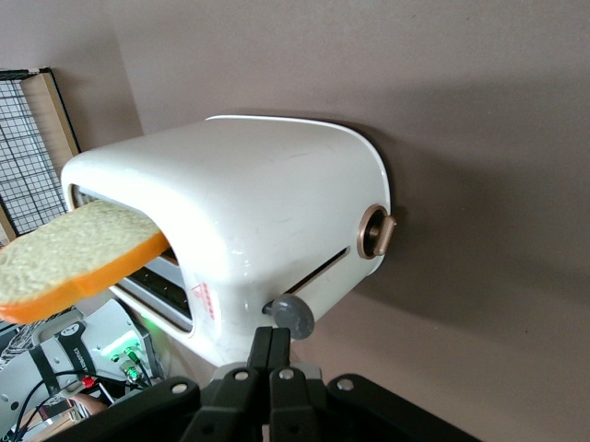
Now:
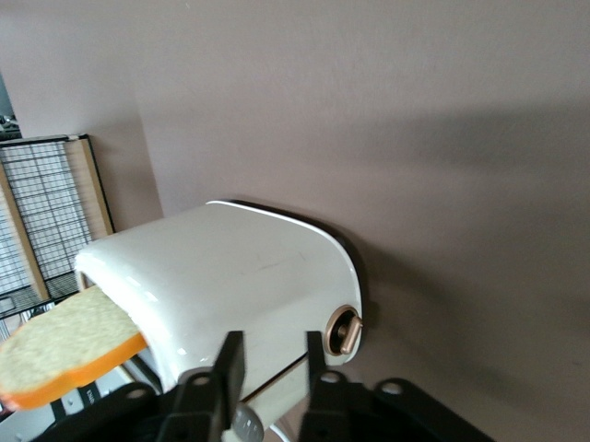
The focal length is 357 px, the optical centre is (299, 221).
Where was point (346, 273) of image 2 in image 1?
[375, 169]
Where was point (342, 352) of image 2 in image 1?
[376, 253]
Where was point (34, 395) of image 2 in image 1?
[33, 305]
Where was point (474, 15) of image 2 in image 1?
out of view
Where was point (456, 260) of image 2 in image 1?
[503, 141]
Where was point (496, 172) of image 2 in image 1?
[564, 23]
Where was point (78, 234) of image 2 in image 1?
[48, 186]
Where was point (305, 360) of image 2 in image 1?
[341, 258]
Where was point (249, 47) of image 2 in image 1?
out of view
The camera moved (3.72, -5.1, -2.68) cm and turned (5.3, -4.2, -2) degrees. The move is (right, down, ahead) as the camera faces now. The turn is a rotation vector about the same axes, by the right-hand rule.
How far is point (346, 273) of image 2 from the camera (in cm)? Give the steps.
Match in image 1: (375, 169)
Lens distortion: small
With the camera's turn undone = (375, 169) rotated by (-5.3, 4.2, 2) degrees = (403, 205)
Shift in y = 205 - 273 = -68 px
Pixels from centre = 205 - 221 = -16 px
Depth = (focal length * move down - pixels from centre * move ahead) / shift = (357 * (-5.1) - (-16) * (-2.68)) / (-68) = (-1820.7 - 42.88) / (-68) = -1863.58 / (-68) = 27.4 cm
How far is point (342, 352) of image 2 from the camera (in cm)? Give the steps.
Match in image 1: (376, 253)
Lens distortion: small
With the camera's turn undone = (376, 253) rotated by (-5.3, 4.2, 2) degrees = (403, 291)
Shift in x = 403 - 342 = 61 px
Pixels from centre = 403 - 299 = 104 px
Depth = (focal length * move right - pixels from centre * move ahead) / shift = (357 * 3.72 - 104 * (-2.68)) / 61 = (1328.04 - (-278.72)) / 61 = 1606.76 / 61 = 26.3 cm
